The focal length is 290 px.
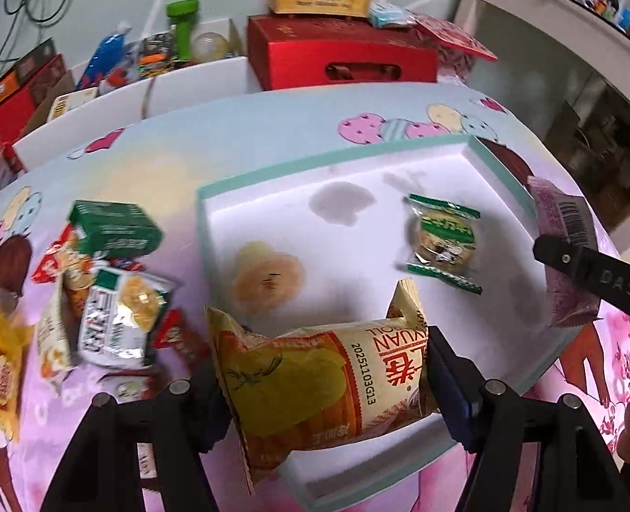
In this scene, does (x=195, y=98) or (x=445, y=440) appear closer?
(x=445, y=440)

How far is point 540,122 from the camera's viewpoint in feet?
3.510

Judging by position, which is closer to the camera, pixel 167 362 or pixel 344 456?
pixel 344 456

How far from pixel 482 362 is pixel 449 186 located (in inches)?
6.79

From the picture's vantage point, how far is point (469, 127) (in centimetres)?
31.4

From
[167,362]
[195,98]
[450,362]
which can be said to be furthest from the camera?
[195,98]

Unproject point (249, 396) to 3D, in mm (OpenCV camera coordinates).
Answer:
(-19, 40, 74)

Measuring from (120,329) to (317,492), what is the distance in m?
0.154

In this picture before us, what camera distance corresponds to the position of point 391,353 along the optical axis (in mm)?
88

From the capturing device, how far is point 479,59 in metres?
0.721

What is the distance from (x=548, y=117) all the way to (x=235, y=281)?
174.9cm

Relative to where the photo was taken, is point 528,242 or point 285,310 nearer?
point 285,310

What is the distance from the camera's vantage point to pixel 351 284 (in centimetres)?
20.0

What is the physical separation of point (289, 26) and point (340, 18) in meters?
0.149

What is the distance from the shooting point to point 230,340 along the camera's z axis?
0.081 m

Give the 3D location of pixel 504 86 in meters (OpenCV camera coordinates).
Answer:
(0.767, -0.704, 0.841)

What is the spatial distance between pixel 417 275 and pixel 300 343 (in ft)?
0.474

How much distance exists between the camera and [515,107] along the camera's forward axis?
949mm

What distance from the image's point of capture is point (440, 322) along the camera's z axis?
18.7cm

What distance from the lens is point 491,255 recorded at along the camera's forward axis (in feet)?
0.720

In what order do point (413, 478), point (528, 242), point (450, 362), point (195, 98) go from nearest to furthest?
1. point (450, 362)
2. point (413, 478)
3. point (528, 242)
4. point (195, 98)

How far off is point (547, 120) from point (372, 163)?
159.6cm

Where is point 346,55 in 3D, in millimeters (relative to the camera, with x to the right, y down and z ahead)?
(46, -330, 389)
